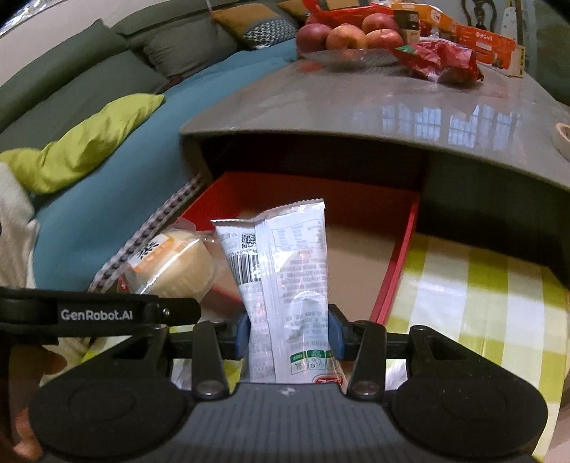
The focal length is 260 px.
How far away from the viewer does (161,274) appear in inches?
6.12

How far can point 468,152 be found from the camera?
0.183 meters

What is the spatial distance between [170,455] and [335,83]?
1.515 ft

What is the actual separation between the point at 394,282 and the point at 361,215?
0.143 m

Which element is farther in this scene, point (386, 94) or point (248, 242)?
point (386, 94)

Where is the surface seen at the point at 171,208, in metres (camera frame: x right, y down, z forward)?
(-0.182, -0.062, 0.391)

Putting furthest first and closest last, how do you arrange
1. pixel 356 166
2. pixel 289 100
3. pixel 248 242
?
pixel 289 100, pixel 356 166, pixel 248 242

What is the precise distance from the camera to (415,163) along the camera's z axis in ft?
0.786

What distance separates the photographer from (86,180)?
0.335m

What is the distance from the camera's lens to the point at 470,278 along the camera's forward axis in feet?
0.820

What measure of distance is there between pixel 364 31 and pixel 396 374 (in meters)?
0.637

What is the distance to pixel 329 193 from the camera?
0.332m

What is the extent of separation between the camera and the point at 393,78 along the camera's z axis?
35.1cm

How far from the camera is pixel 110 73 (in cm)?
70.0

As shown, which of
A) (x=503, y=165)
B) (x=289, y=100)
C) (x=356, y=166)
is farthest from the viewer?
(x=289, y=100)

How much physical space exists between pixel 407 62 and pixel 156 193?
0.466 meters

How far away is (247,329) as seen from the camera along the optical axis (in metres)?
0.119

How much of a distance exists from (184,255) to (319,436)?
0.483 ft

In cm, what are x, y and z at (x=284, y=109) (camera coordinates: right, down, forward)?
(-0.3, -18.1, 31.6)

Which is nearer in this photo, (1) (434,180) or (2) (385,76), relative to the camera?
(1) (434,180)

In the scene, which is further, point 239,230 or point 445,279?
point 445,279

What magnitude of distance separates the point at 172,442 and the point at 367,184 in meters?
0.303

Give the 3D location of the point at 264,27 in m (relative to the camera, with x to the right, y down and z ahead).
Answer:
(-0.112, -1.096, 0.979)
